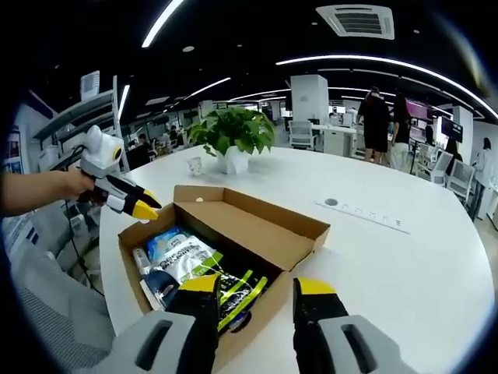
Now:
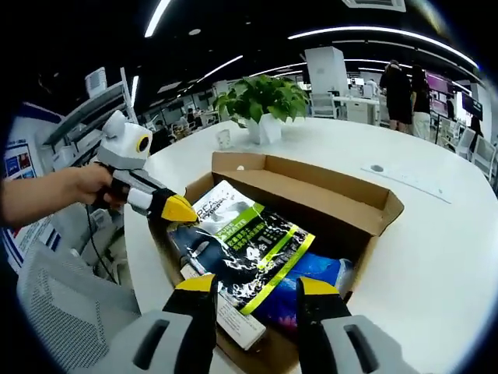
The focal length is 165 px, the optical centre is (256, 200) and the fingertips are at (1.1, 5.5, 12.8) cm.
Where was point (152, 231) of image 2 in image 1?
[120, 246]
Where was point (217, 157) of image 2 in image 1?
[178, 189]
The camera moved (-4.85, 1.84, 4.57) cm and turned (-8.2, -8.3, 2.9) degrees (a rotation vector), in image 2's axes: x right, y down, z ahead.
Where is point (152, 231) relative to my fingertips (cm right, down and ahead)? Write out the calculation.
Same point in image 1: (120, 246)
Lens distortion: too large to triangulate
Depth ≈ 20.6 cm
Right of the camera ≈ -15.4 cm
Down from the camera ≈ 4.5 cm
Offset = (right, down, depth) − fingertips = (-15.4, 4.5, 20.6) − (1.1, 5.5, 12.8) = (-16.5, -1.0, 7.8) cm
Would the fingertips close on that exact spot? no
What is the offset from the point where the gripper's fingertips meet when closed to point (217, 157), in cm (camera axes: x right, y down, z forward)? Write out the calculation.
Same point in image 1: (178, 189)
Lens distortion: too large to triangulate
Depth ≈ 31.4 cm
Right of the camera ≈ -7.7 cm
Down from the camera ≈ -8.7 cm
Offset = (right, down, depth) − fingertips = (-7.7, -8.7, 31.4) − (1.1, 5.5, 12.8) = (-8.8, -14.2, 18.6) cm
Would the fingertips close on that exact spot? no
